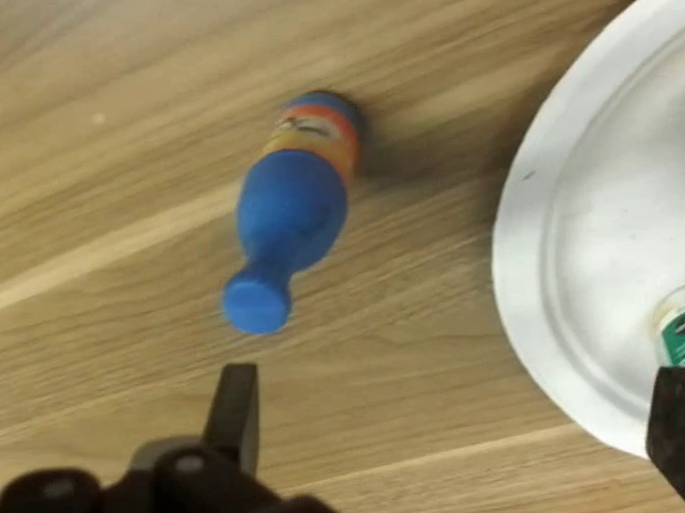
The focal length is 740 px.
What's the straight distance from the surface at (398, 476) over to the surface at (674, 126)? Reply in plain English.
Roughly 209 millimeters.
How far back from the surface at (222, 120) is the surface at (400, 452) along the optical axis? Reply in plain English.
The surface at (400, 452) sits 80 millimeters further back.
If I'm looking through this camera, how far away is the surface at (238, 478)? Reply in plain English.
Depth: 109 millimeters.
